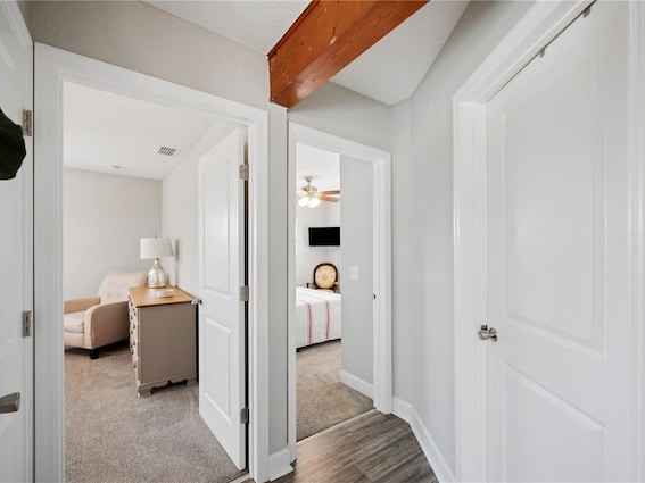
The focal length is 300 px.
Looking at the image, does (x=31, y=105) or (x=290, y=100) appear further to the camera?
(x=290, y=100)

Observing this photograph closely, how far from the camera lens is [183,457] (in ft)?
6.30

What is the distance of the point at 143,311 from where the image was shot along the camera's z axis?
2748 millimetres

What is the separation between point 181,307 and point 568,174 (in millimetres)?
3064

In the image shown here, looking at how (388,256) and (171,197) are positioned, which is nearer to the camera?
(388,256)

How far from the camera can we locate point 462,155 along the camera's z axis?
55.4 inches

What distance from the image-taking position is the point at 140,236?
489 centimetres

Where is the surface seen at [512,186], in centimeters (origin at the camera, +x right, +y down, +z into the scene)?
(79, -23, 120)

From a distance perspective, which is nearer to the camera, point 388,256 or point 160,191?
point 388,256

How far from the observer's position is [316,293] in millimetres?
4657

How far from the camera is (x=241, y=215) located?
1801mm

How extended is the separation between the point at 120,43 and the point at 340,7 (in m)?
0.98

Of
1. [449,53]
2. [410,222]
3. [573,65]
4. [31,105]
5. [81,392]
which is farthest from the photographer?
[81,392]

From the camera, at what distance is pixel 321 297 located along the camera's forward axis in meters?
4.31

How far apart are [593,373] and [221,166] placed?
212 cm

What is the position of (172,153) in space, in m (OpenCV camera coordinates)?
(-1.76, -1.03, 3.60)

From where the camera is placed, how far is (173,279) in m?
4.09

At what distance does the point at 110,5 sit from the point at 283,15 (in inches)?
28.9

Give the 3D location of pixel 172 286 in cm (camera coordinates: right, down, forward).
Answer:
(-196, 60, 403)

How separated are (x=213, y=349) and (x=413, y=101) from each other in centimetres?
227

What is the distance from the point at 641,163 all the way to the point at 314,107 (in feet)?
5.49

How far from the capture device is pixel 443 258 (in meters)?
1.66

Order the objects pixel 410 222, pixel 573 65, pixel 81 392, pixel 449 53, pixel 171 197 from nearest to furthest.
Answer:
pixel 573 65 < pixel 449 53 < pixel 410 222 < pixel 81 392 < pixel 171 197
